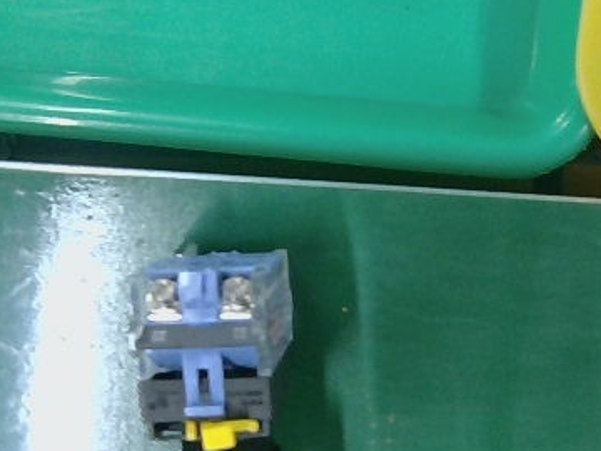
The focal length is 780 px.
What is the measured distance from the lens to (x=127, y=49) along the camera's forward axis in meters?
0.264

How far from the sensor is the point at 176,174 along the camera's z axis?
196 millimetres

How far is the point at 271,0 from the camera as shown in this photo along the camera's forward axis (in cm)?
25.8

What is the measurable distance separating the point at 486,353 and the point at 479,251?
2.6cm

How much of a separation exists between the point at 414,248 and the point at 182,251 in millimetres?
58

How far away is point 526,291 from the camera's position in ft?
0.613

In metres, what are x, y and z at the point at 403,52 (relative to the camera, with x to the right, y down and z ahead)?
(0.033, -0.056, 0.254)

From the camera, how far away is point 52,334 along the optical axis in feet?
0.663

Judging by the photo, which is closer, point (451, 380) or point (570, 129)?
point (451, 380)

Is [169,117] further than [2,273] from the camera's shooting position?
Yes

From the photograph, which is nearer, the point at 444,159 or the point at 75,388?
the point at 75,388

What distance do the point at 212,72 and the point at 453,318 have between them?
12.2cm

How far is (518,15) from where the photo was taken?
0.248 m

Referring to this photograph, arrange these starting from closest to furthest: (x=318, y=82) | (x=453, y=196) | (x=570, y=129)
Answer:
(x=453, y=196) → (x=570, y=129) → (x=318, y=82)

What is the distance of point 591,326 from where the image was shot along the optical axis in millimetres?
185

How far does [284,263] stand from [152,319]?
3.4 centimetres

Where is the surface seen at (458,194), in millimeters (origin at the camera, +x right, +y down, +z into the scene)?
(38, -8, 188)

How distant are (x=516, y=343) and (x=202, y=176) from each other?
0.289 feet

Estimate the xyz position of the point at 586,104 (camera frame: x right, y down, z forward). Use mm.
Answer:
(82, -35, 221)

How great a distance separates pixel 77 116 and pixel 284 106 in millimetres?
62

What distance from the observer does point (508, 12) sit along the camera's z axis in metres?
0.249

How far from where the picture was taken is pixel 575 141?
8.85 inches

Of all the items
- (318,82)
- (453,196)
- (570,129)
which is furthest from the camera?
(318,82)
